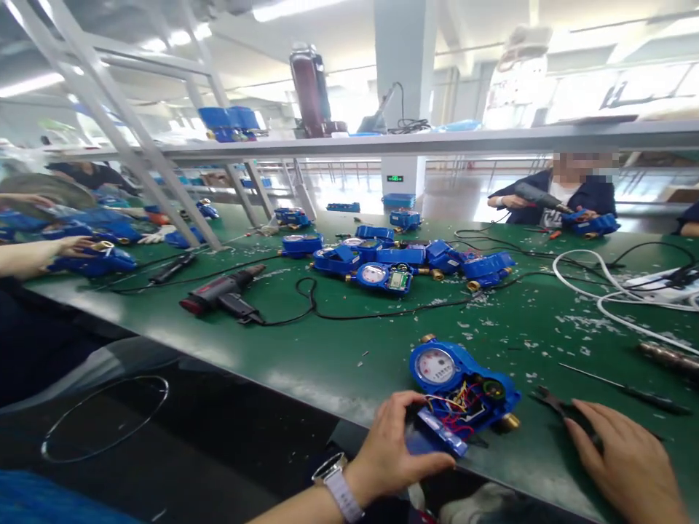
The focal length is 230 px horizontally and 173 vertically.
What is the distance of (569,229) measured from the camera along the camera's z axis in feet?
2.856

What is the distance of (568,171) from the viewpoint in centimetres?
84.3

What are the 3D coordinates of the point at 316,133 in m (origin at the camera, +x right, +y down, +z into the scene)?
(-0.075, -0.423, 0.592)

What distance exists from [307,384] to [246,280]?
437mm

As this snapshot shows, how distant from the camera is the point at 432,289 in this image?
61.1cm

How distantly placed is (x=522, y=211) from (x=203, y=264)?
145.4cm

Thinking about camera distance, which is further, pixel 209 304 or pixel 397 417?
pixel 209 304

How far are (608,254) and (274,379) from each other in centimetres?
114.1

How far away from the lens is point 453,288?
1.982 ft

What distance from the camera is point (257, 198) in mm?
1163

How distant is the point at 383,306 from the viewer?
0.571 m

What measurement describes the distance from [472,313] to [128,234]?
148.4 centimetres

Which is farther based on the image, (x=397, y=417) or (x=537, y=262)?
(x=537, y=262)

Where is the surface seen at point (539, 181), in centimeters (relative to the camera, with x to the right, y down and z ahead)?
(92.1, -52.3, 98.4)

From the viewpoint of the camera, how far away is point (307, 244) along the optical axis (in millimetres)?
831

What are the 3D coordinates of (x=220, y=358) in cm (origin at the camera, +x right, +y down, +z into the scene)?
(-25.0, 25.7, 49.1)

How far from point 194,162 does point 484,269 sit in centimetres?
115.3

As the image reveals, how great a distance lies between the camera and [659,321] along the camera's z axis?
414 mm

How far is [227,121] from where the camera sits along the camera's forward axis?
2.254 feet

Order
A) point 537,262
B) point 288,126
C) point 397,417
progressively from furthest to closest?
1. point 537,262
2. point 288,126
3. point 397,417

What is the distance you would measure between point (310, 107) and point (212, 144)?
0.346 m

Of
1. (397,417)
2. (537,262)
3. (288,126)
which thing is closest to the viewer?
(397,417)
